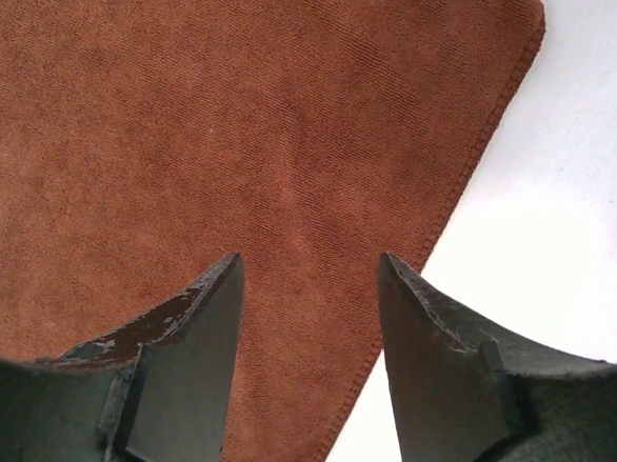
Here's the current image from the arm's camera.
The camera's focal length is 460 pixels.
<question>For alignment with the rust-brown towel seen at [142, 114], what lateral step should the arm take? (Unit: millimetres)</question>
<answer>80 millimetres to the left</answer>
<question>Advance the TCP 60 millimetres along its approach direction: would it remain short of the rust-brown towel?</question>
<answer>Yes</answer>
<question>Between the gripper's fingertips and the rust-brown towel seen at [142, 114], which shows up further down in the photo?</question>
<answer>The gripper's fingertips</answer>
